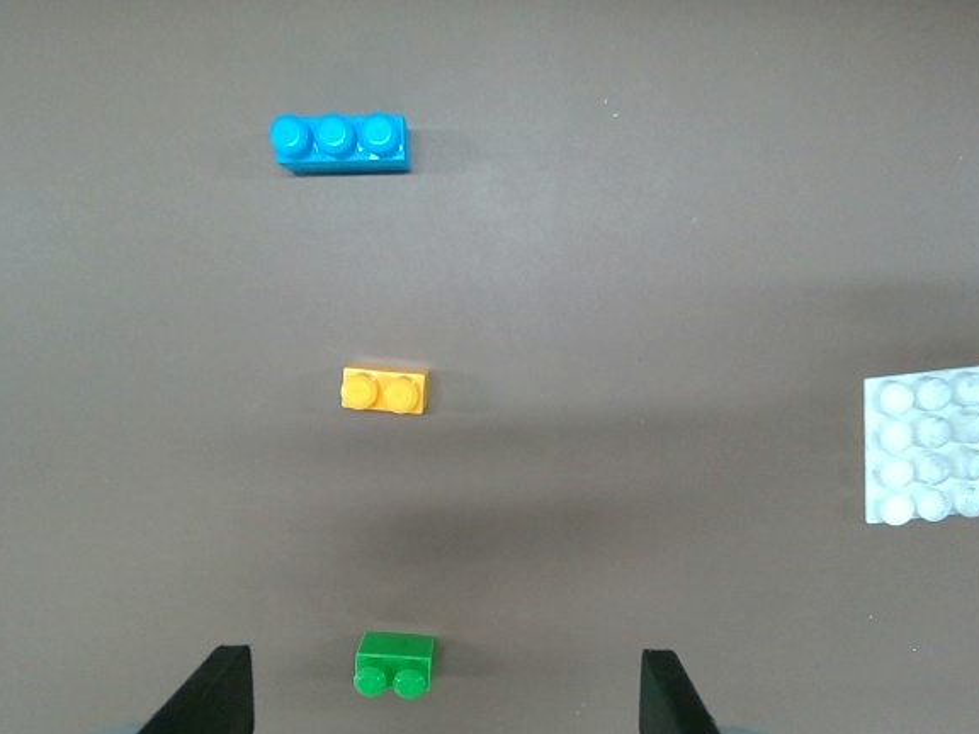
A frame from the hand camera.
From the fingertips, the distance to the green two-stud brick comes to 16.3 inches.
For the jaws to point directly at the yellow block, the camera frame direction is up.
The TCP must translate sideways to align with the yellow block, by 3.2 inches left.
